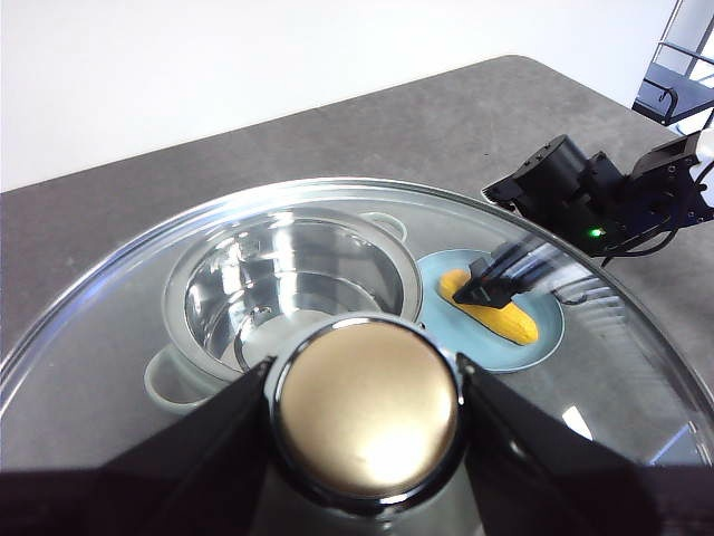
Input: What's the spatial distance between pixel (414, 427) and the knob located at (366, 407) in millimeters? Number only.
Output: 10
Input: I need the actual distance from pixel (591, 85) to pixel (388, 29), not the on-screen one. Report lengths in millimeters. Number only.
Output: 794
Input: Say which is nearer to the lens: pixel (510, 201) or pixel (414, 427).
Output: pixel (414, 427)
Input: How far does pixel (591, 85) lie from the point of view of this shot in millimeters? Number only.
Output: 1470
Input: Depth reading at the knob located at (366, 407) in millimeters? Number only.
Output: 98
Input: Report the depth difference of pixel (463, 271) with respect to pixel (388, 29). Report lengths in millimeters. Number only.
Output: -333
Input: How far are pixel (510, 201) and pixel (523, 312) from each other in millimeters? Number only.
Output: 157
